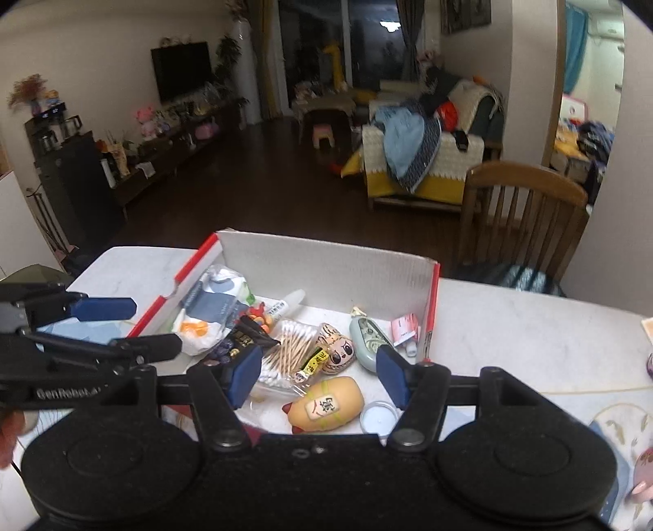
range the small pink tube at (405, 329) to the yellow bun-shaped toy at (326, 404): 131 millimetres.
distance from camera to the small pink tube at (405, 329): 336 millimetres.
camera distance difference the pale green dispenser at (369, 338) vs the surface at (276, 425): 43 millimetres.
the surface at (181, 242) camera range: 1837 millimetres.
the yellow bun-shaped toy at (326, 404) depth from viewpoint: 261 millimetres.
